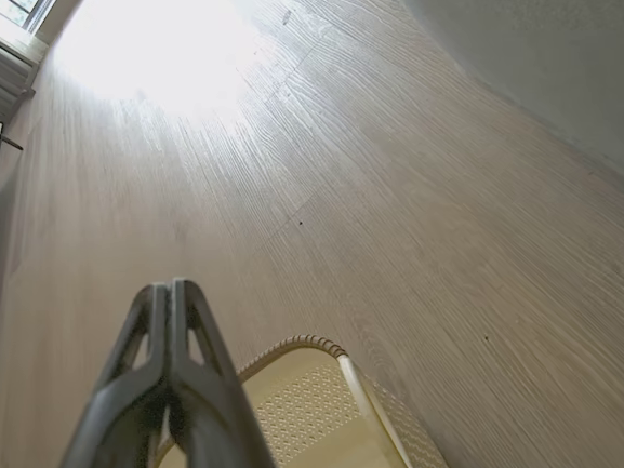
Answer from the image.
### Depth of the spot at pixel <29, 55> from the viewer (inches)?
117.8

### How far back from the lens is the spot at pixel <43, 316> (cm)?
136.1

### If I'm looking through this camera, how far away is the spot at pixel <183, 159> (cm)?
118.2

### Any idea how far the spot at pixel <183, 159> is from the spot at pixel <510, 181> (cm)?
74.1

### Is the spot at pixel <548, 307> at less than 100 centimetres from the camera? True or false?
True.

